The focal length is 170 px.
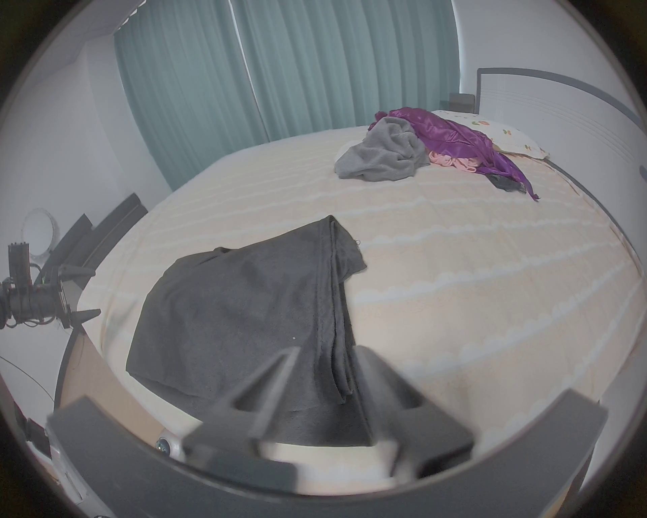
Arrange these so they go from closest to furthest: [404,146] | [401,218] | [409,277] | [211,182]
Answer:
[409,277], [401,218], [404,146], [211,182]

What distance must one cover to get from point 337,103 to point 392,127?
1.27 meters

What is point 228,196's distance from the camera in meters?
0.45

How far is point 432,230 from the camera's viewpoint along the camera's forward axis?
213 millimetres

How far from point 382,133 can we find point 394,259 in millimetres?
286

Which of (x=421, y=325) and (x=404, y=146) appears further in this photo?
(x=404, y=146)

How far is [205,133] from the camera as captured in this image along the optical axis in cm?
132.0

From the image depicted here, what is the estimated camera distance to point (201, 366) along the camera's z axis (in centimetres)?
9.4

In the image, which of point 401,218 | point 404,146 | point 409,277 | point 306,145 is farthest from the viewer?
point 306,145

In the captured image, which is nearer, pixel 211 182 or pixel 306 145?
pixel 211 182

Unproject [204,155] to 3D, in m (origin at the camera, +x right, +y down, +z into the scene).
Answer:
(-1.303, -1.130, 1.499)

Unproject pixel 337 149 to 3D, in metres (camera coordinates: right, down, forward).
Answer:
(0.054, -0.401, 0.572)

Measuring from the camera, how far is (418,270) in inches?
7.02

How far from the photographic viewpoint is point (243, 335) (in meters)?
0.11

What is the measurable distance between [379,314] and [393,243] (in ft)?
0.32

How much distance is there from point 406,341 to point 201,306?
0.585 feet

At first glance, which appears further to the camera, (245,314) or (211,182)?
(211,182)

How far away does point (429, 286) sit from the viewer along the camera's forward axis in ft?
0.53

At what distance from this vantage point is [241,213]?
349 millimetres

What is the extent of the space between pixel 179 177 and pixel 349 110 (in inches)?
84.04

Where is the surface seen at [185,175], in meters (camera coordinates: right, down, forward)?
(-1.713, -1.036, 1.679)

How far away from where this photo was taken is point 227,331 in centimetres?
11.1

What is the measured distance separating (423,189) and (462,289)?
0.22 meters
